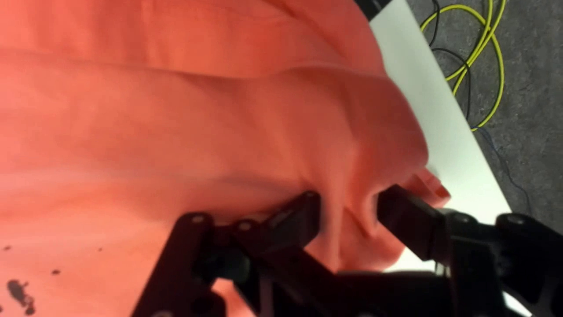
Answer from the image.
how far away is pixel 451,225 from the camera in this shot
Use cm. About 12.1 cm
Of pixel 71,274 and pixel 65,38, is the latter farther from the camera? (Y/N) N
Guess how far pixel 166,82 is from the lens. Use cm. About 11.6 cm
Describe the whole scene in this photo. A large piece of orange-red fabric with some dark spots lies over a white surface, with black gripper fingers close to it at the bottom. Beyond the edge of the surface is a grey floor with yellow and dark cables on it.
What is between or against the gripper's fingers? The gripper's fingers are at a fold of orange-red fabric.
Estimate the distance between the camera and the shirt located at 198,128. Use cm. About 12.2 cm
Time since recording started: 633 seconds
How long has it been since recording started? It has been 633 seconds since recording started.
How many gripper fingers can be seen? Two gripper fingers can be seen.
